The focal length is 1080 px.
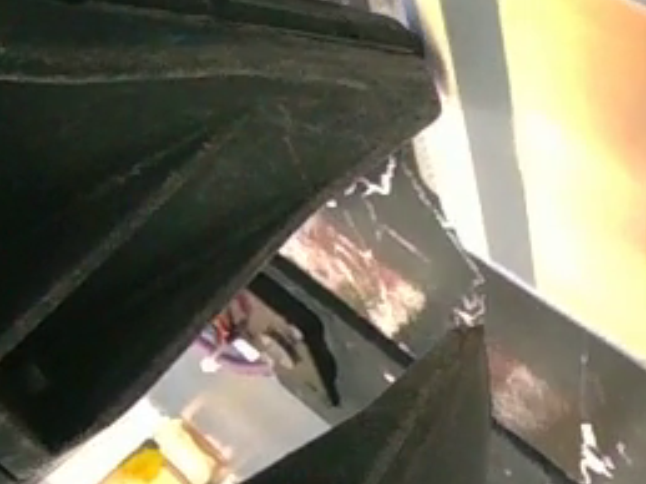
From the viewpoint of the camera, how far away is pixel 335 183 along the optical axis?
6.93 inches

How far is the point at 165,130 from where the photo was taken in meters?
0.154

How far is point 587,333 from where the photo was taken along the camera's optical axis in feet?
0.788

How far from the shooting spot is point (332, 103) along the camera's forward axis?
166 millimetres

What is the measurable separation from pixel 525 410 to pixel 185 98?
18.6 cm

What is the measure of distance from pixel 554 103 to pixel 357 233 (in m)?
0.155

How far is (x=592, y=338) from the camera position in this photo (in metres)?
0.240

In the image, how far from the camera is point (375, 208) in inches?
11.33

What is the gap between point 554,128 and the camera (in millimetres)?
167

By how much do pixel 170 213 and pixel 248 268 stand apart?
0.049ft

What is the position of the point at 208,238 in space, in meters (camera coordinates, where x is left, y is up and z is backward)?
(0.016, 0.001, -0.171)

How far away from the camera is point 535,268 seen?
0.678 feet

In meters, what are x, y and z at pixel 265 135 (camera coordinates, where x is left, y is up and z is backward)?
(0.007, 0.015, -0.164)

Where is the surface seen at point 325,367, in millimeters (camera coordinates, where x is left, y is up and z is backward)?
(-3, -51, -454)

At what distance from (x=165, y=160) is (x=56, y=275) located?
0.067 ft

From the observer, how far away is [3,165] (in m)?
0.145
